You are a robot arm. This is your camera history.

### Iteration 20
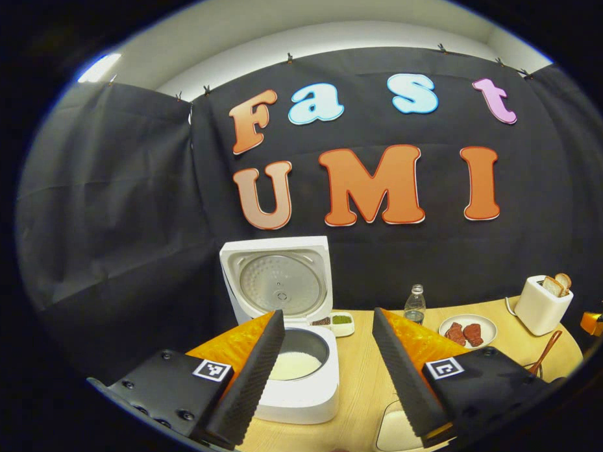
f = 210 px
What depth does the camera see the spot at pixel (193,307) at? 0.877 m
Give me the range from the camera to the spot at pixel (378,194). 0.673 m

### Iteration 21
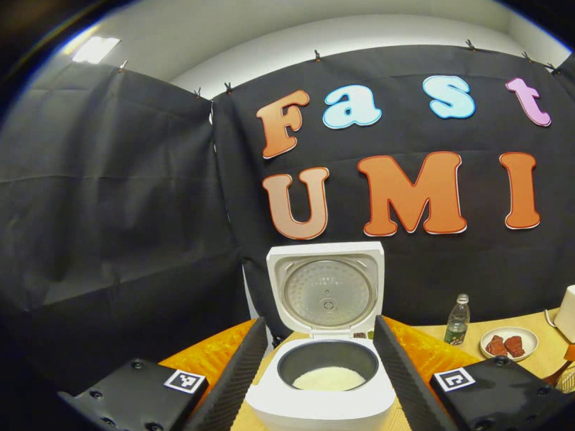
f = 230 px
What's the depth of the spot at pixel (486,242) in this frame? 0.532 m
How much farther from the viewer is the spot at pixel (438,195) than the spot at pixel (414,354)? 0.539 m
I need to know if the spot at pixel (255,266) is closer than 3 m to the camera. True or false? true
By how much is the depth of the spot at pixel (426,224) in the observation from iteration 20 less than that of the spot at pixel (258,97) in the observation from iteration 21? 0.477 m
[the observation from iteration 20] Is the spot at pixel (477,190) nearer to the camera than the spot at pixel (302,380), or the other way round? the spot at pixel (302,380)
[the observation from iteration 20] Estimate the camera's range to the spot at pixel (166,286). 0.751 m
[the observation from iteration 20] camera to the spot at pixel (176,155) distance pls 0.951 m
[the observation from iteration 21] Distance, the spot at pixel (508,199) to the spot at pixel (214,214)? 1.259 m
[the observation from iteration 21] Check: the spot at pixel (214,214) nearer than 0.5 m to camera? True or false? false
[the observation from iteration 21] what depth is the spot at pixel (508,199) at 0.481 m
